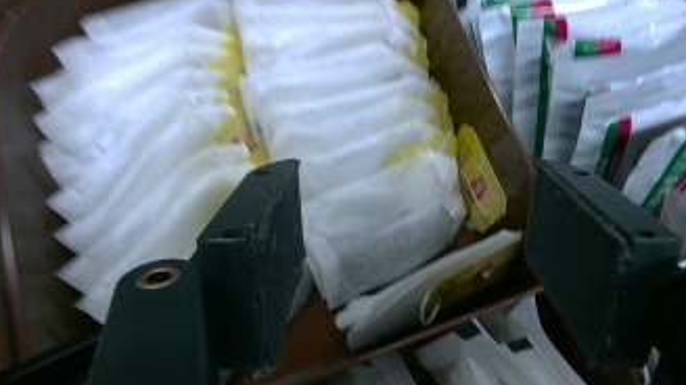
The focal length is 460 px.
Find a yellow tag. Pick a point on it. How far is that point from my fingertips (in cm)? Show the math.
Where the fingertips would meet: at (423, 237), depth ≈ 11.4 cm
Yellow tag: at (482, 189), depth ≈ 14.8 cm
Forward = object depth - fingertip depth = 14.8 - 11.4 = 3.4 cm
Right of the fingertips ≈ 2.2 cm
Down from the fingertips ≈ -1.3 cm
Straight-line distance = √(forward² + right² + down²) = √(3.4² + 2.2² + (-1.3)²) = 4.3 cm
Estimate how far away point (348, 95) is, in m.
0.139
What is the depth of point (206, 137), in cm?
13.5
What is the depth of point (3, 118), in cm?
10.9
